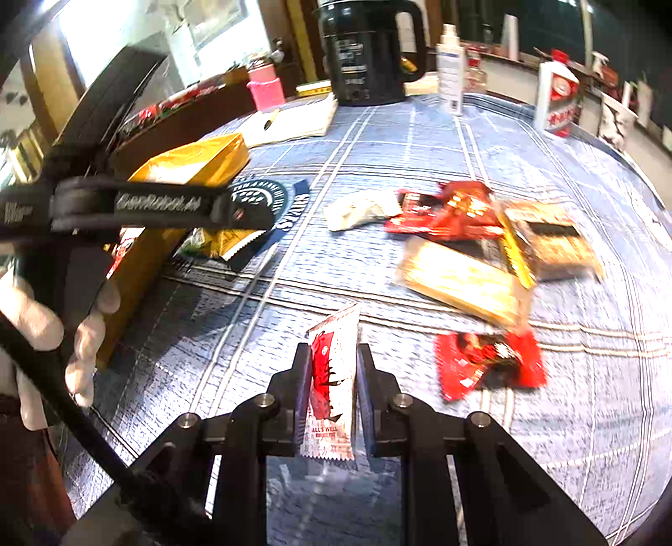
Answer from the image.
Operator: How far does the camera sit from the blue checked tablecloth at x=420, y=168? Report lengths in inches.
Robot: The depth is 9.1 inches.
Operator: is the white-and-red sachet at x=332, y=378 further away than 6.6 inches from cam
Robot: no
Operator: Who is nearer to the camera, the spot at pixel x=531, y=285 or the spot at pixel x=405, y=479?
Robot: The spot at pixel x=405, y=479.
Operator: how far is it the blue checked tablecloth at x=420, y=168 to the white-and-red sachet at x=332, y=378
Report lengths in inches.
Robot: They're about 8.6 inches apart.
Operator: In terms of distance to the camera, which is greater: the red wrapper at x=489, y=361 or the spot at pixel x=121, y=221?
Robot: Probably the red wrapper at x=489, y=361.
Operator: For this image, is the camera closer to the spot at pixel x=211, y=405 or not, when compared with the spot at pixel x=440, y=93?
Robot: yes
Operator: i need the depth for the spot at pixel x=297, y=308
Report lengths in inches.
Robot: The depth is 6.2 inches.
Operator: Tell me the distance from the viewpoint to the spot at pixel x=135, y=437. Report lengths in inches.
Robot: I'd say 4.4 inches.
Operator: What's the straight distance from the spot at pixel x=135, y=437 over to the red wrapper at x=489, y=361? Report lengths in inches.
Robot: About 8.6 inches apart.
